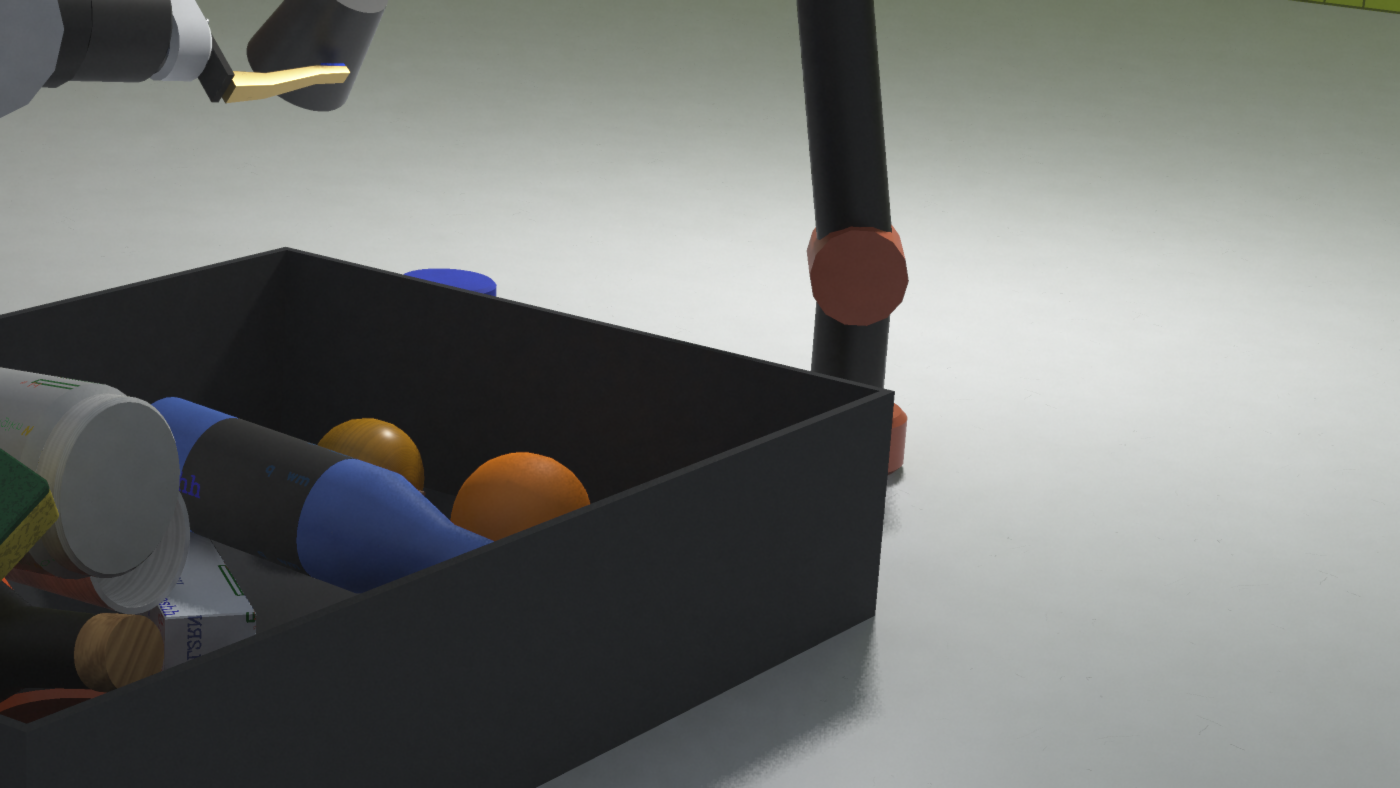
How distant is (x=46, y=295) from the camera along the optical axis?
206.9cm

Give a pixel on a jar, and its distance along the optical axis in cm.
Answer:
(91, 471), 126.9 cm

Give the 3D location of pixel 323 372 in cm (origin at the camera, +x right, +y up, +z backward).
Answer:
(-21.4, 1.2, -174.0)

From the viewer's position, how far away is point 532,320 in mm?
1650

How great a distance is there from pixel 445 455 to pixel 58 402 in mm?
447

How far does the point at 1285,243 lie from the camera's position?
2.483m

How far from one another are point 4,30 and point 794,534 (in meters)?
0.555

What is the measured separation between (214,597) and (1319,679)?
0.546m

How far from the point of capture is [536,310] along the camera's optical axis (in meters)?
1.647

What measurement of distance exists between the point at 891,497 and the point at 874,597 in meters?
0.204

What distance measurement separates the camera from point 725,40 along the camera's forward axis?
3254mm

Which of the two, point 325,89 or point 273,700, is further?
point 325,89

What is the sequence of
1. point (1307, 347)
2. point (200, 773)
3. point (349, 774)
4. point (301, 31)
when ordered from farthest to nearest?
point (1307, 347)
point (301, 31)
point (349, 774)
point (200, 773)

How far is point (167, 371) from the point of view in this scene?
5.488 feet

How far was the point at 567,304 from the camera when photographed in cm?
213.9

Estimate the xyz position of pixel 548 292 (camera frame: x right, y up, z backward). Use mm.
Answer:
(-107, 72, -2168)

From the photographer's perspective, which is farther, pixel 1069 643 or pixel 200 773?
pixel 1069 643

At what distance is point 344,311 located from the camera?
1.722m
